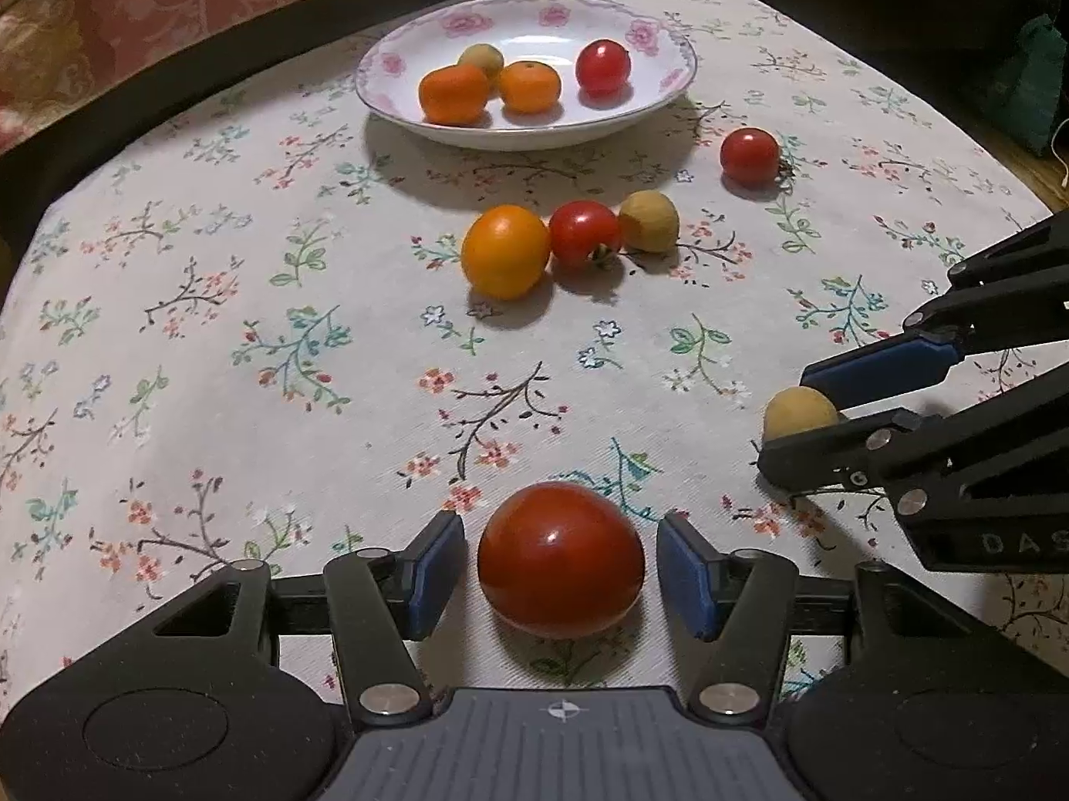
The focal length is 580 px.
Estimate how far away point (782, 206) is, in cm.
25.1
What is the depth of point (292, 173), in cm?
26.7
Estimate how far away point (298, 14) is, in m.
0.307
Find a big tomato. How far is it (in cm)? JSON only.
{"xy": [561, 558], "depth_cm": 12.4}
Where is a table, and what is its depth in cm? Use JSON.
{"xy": [180, 352], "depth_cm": 20.1}
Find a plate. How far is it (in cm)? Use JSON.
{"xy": [673, 82], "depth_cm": 26.6}
